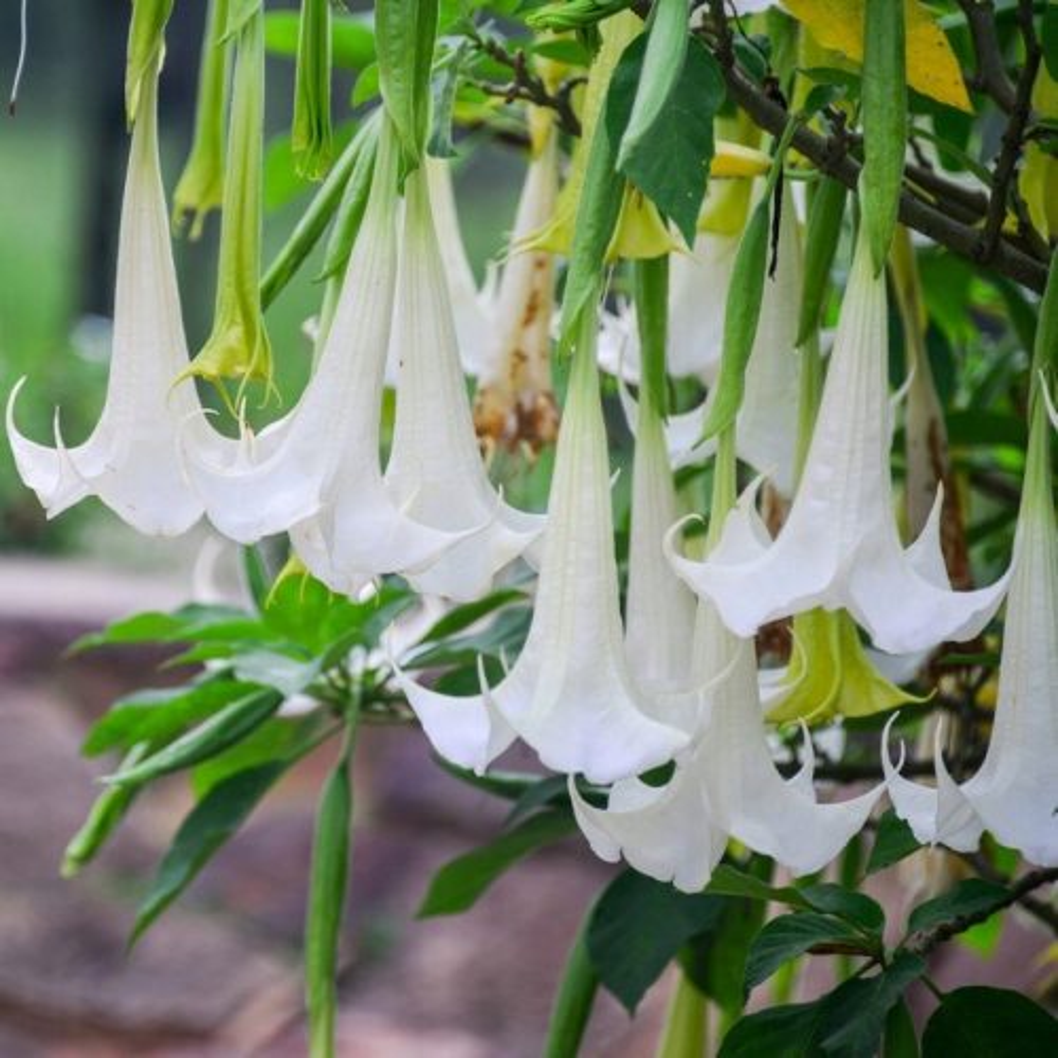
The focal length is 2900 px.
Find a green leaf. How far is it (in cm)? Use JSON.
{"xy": [678, 142], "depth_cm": 126.9}
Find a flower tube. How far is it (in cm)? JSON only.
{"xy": [329, 436], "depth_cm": 130.7}
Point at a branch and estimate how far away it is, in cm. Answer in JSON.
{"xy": [849, 178], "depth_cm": 142.9}
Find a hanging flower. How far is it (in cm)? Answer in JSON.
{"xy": [134, 369], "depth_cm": 136.1}
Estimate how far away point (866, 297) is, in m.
1.299
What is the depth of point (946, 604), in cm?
126.3
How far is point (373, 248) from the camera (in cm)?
133.4
